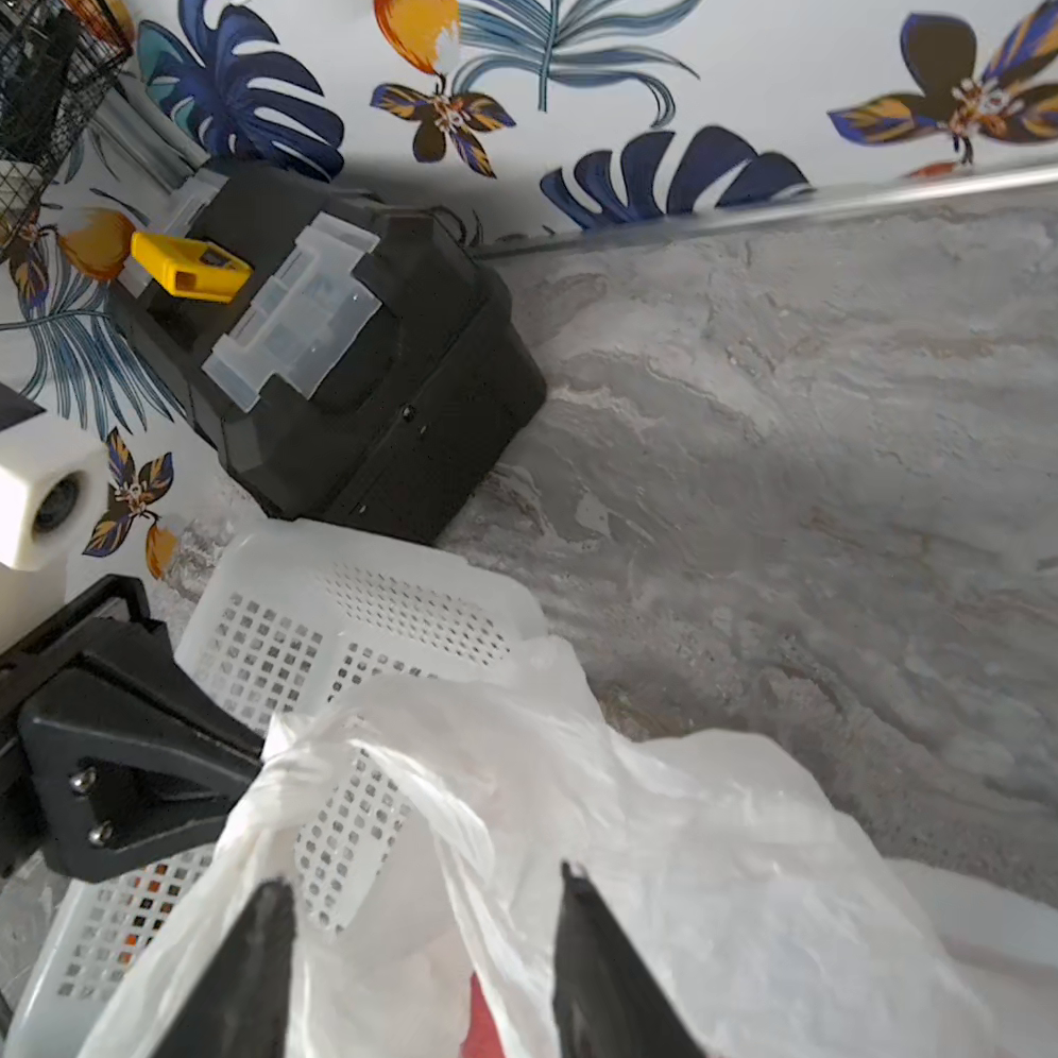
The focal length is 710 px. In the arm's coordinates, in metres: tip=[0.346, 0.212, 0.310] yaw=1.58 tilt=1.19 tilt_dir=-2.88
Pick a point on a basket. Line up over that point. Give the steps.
Basket: pixel (327, 604)
Going straight down, the gripper lands at: (808, 1047)
Offset right in the image ~ -0.246 m
Offset up in the image ~ 0.249 m
Image right, in the arm's axes = (cos(yaw), sin(yaw)) = (cos(1.58), sin(1.58)) = (-0.009, 1.000)
Image up, in the arm's axes = (-sin(yaw), cos(yaw)) = (-1.000, -0.009)
Move = offset right * image right + offset up * image up = -0.246 * (-0.009, 1.000) + 0.249 * (-1.000, -0.009) = (-0.247, -0.248) m
Target = tip + move = (0.346, 0.212) + (-0.247, -0.248) = (0.099, -0.036) m
Distance to move = sqrt((-0.247)**2 + (-0.248)**2) = 0.350 m
Already lined up (within 0.02 m)? 0.350 >= 0.02, so no
